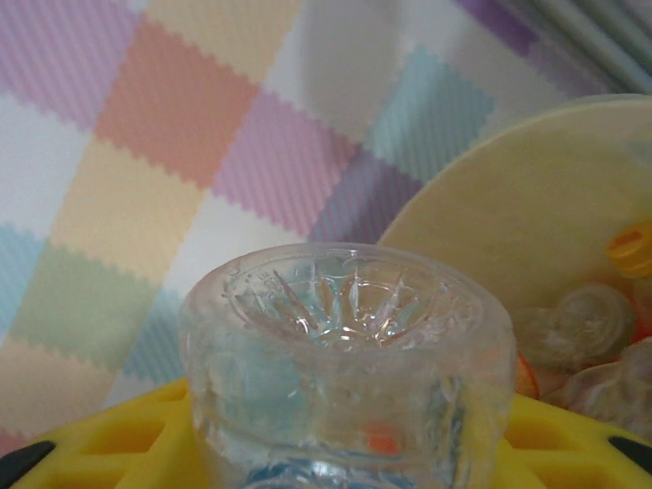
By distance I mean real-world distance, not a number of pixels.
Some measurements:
[INFO] Distance (point 621,295, point 401,84): 21.8 centimeters
[INFO] range to point 492,245: 29.4 centimeters
[INFO] point 253,126 camera depth: 30.0 centimeters
[INFO] range point 413,71 to point 492,245: 14.7 centimeters
